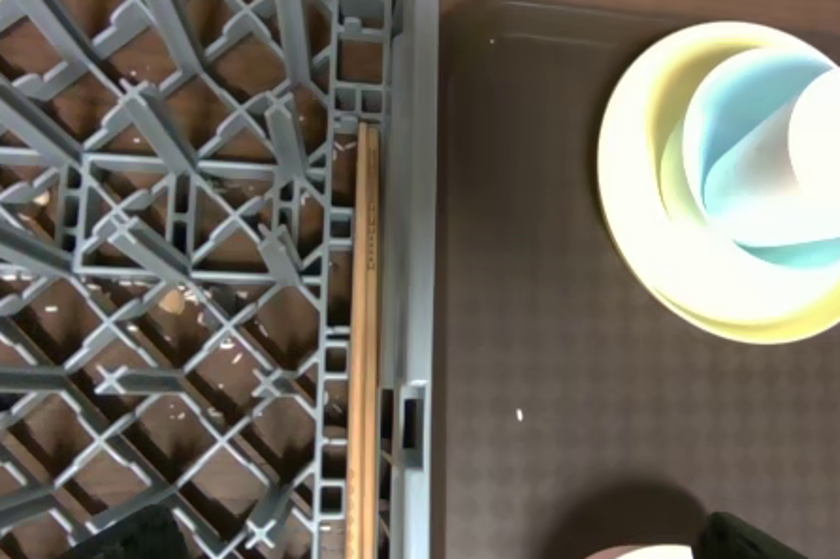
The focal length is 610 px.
<question>Pushing it away from the image centre, which direction does the white cup go: right or left?</question>
<answer>right</answer>
<question>If the gripper must move away from the white cup, should it shift right or left in this view?</question>
<answer>left</answer>
<question>Tapping the light blue bowl @ (759, 79) on its right edge sends it which way, away from the centre or toward the centre of the image?</question>
<answer>toward the centre</answer>
